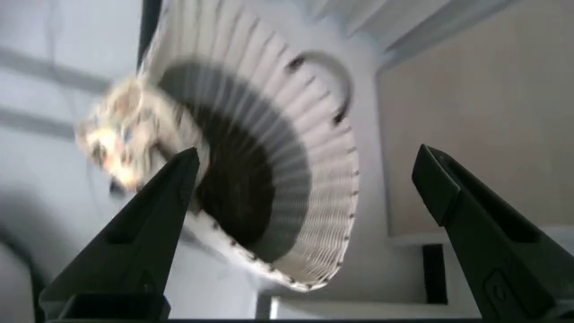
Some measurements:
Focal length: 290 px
The camera is separated from the spot at (232,24) by 516 mm.
The camera is separated from the spot at (385,136) by 1259 mm.
The camera is separated from the spot at (446,86) by 1075 mm.
